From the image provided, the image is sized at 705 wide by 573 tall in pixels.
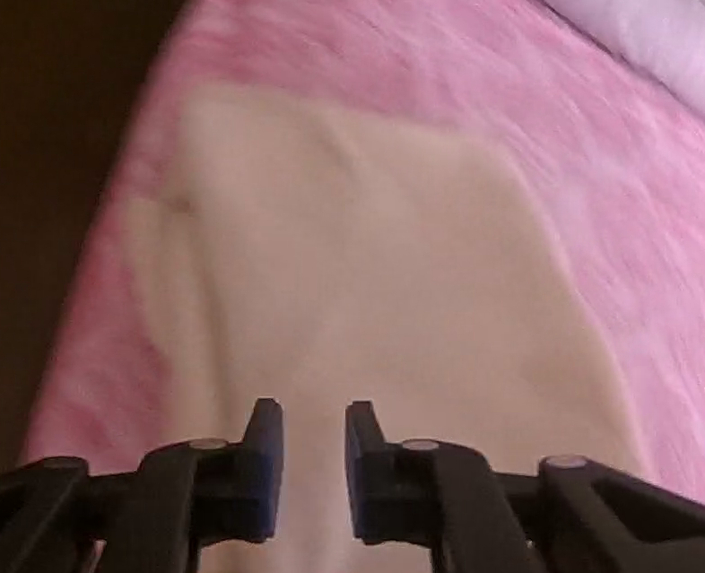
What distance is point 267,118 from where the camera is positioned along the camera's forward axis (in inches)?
13.75

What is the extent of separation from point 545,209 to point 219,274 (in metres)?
0.265

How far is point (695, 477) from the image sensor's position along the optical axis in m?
0.373

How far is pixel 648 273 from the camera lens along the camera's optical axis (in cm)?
47.3

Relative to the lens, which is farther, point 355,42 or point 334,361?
point 355,42

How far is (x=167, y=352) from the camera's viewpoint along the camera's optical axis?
0.249m

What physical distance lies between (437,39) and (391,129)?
185mm

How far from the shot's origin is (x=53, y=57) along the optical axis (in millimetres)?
1109

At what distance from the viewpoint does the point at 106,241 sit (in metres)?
0.305

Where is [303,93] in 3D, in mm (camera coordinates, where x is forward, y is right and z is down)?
(428, -32, -127)

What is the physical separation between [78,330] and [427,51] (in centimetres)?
36.3

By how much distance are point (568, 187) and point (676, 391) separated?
0.172 meters

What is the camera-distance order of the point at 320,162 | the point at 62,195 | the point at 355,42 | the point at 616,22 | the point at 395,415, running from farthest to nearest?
the point at 62,195 → the point at 616,22 → the point at 355,42 → the point at 320,162 → the point at 395,415

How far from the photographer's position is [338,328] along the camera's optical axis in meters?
0.291

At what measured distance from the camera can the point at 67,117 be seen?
105.9 centimetres

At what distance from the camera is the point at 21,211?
0.939m

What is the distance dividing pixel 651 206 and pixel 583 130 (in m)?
0.090

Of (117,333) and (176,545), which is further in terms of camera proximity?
(117,333)

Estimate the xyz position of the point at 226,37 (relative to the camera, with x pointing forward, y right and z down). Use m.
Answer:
(0.437, -0.087, -0.173)

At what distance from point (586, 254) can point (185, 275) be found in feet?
0.954

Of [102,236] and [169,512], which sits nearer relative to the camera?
[169,512]

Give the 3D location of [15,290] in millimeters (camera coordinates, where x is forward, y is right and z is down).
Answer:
(877, -483, 11)

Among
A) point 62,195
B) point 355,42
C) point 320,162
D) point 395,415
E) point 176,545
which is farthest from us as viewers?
point 62,195
